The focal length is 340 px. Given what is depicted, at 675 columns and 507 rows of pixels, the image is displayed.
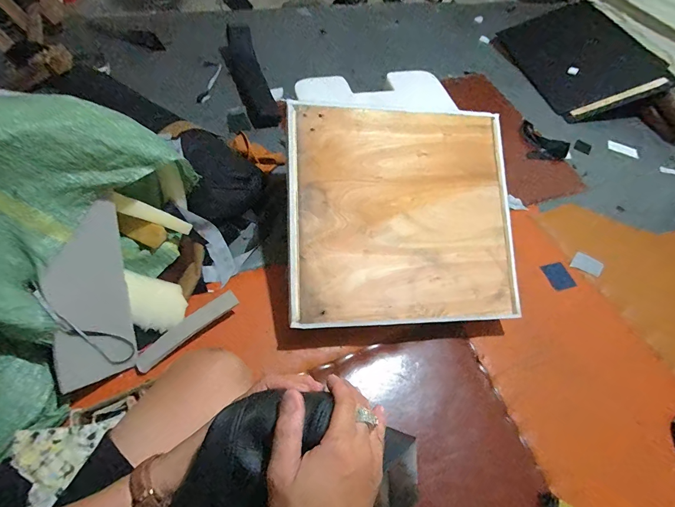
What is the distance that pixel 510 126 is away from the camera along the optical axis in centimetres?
127.1

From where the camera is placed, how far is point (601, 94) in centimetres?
147.7

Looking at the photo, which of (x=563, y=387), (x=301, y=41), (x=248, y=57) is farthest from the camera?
(x=301, y=41)

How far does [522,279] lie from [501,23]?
151.6 cm

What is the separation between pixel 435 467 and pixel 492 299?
380mm

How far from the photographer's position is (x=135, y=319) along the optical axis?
704 mm

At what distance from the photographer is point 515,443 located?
2.387 ft

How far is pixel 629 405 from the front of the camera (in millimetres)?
825

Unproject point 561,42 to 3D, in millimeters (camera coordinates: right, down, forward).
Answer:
(1073, -1008, 1644)

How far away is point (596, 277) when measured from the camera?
3.295 ft

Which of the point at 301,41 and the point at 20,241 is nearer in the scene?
the point at 20,241

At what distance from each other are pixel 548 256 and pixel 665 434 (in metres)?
0.488

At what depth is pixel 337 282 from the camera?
29.75 inches

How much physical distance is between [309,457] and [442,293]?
57.5 cm

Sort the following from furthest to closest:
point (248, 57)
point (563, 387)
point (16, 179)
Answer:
1. point (248, 57)
2. point (563, 387)
3. point (16, 179)

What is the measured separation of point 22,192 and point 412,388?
0.814 meters

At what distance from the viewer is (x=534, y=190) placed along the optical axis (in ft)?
3.816

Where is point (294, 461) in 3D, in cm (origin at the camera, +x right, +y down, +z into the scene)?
(-3.6, 17.1, 28.3)

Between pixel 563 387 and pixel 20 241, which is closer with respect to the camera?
pixel 20 241

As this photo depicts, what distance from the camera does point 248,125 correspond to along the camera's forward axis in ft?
3.973

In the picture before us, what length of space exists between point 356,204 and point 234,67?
0.897 m

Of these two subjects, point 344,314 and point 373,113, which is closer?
point 344,314

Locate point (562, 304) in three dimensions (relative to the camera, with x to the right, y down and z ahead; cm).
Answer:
(62.9, 14.2, 95.9)
